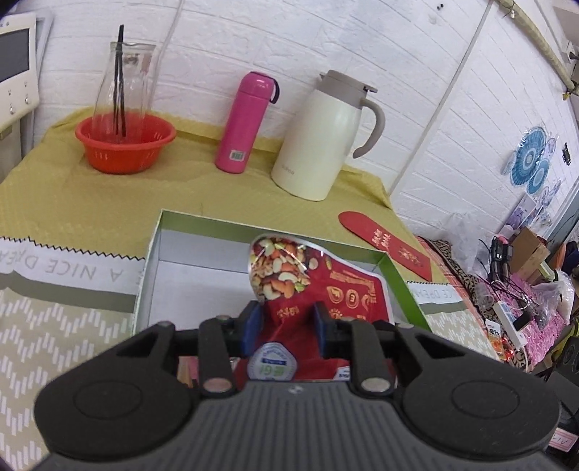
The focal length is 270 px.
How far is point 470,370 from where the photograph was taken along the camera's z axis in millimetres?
58

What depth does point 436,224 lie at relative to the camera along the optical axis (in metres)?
0.930

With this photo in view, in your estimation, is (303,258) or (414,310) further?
(414,310)

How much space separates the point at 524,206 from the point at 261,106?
1418 mm

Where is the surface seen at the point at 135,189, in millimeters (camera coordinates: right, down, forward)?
(-243, -77, 344)

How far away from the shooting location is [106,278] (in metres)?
0.222

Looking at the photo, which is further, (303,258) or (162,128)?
(162,128)

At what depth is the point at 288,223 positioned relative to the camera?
0.451 meters

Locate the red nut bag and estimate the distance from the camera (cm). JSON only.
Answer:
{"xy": [318, 290], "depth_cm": 16.5}

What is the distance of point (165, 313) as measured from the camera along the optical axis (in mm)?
228

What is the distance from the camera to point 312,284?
0.542ft

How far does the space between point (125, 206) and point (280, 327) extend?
298 mm

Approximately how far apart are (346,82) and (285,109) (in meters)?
0.154

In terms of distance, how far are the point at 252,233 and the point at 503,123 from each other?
978 millimetres

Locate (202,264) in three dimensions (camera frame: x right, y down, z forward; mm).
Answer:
(-107, 26, 287)

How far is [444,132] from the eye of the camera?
2.172 ft

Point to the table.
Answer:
(54, 322)

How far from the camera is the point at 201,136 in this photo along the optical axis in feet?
1.652

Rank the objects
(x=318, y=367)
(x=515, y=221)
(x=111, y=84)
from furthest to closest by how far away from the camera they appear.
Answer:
(x=515, y=221), (x=111, y=84), (x=318, y=367)
